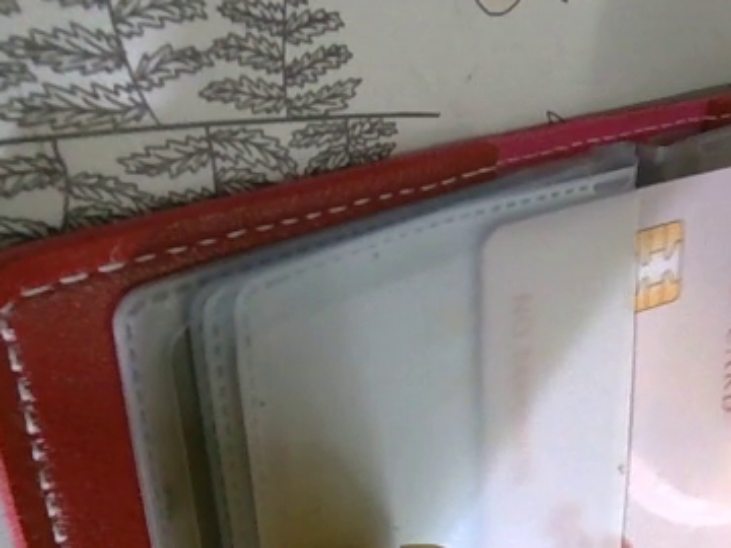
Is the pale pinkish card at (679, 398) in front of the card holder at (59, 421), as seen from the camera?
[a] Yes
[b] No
b

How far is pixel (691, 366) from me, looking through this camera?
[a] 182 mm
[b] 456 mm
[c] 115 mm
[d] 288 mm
c

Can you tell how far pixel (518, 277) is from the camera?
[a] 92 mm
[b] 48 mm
a

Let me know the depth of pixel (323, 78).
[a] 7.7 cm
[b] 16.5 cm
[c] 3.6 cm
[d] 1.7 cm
a

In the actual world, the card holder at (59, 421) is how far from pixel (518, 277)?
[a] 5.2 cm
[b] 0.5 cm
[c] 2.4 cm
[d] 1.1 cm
a

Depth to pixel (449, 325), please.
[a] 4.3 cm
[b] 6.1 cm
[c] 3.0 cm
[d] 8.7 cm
d

